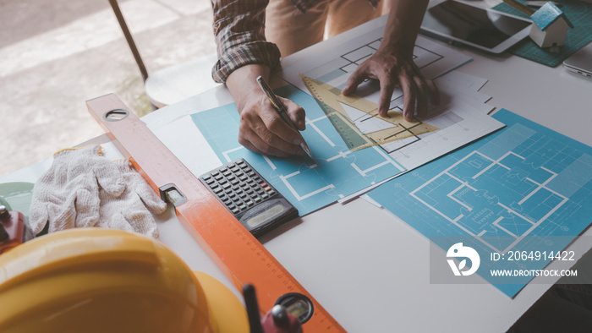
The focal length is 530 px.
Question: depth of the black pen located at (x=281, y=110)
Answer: 81.5 cm from the camera.

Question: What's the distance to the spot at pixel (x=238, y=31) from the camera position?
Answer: About 102.3 cm from the camera.

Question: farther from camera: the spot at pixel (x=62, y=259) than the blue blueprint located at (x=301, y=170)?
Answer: no

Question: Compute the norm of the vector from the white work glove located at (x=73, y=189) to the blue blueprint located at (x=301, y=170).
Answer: Somewhere around 32.8 cm.

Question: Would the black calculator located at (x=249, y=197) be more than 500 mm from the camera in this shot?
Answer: yes

